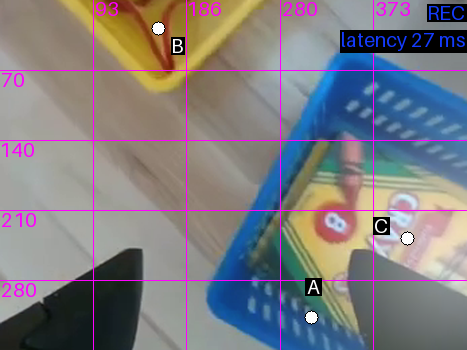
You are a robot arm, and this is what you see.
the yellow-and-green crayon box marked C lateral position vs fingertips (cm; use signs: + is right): 7.3
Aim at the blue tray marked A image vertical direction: down
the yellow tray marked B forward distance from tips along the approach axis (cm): 13.8
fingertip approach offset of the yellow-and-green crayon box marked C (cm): 6.7
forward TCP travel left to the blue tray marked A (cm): 6.6
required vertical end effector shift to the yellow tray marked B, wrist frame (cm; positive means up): 5.5
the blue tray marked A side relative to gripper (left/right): right
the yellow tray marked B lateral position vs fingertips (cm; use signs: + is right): -3.5
